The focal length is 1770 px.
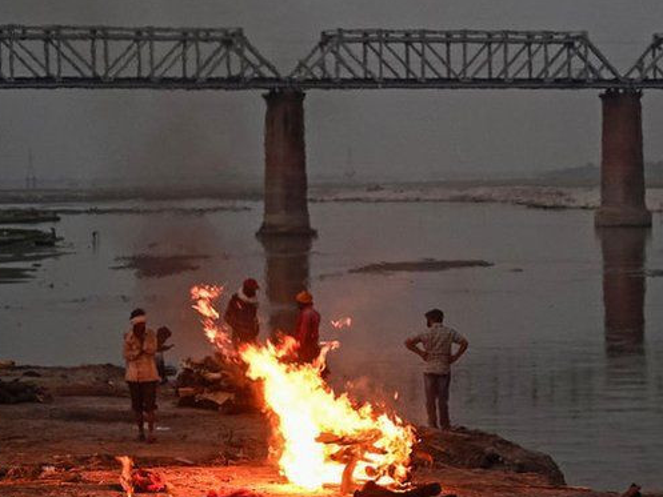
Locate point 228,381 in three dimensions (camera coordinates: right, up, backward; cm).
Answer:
(-145, -188, -2499)

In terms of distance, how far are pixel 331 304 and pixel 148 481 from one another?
121 feet

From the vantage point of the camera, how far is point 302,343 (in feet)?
71.4

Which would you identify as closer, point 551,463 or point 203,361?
point 551,463

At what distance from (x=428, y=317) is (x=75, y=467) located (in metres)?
5.44

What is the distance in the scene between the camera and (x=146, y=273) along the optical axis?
233ft

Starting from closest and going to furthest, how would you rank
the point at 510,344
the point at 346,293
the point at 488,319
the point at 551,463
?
1. the point at 551,463
2. the point at 510,344
3. the point at 488,319
4. the point at 346,293

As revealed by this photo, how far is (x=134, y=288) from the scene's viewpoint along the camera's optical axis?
2457 inches

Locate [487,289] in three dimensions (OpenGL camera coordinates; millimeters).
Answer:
(5265, -1394, -59777)

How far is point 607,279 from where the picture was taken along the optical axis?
211 ft

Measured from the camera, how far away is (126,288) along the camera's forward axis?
62.2m

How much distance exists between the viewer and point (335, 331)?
143 feet

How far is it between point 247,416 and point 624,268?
48.5m

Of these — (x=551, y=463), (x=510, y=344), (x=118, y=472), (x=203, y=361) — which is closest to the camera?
(x=118, y=472)

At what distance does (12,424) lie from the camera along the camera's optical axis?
75.0ft

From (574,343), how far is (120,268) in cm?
3617

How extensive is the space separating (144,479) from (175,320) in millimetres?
30397

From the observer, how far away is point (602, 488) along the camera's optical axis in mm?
20676

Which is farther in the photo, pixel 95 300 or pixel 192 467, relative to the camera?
pixel 95 300

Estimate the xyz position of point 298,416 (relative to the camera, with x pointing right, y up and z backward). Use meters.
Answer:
(-0.34, -1.72, -18.10)

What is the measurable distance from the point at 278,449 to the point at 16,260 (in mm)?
61245

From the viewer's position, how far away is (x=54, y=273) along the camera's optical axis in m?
70.2

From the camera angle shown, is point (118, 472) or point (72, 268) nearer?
point (118, 472)
